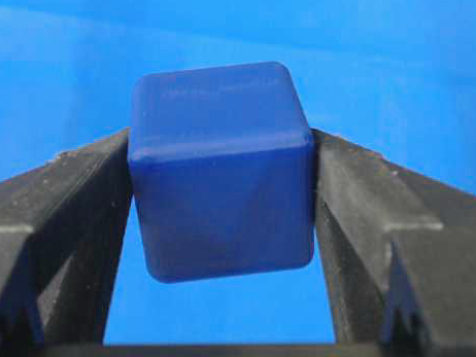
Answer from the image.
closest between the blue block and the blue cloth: blue block
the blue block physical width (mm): 37
